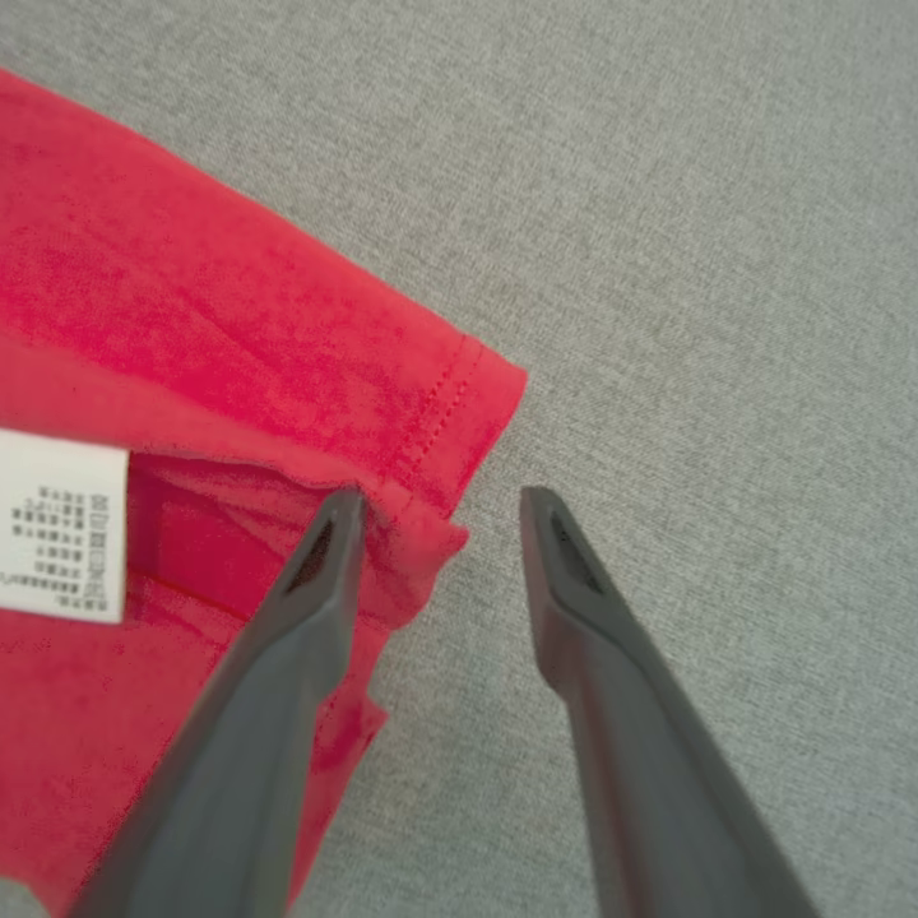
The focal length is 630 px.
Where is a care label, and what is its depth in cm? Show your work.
Location: (50, 522)
Edges: (48, 615), (59, 438)
Span in the image = sqrt((59 - 48)**2 + (615 - 438)**2) = 177 px
Real span ~ 3.6 cm
Depth = focal length * real span / span in the image = 630 * 3.6 / 177 = 12.8 cm
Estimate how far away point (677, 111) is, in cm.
18.4
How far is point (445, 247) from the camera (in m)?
0.158
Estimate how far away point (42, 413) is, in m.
0.127
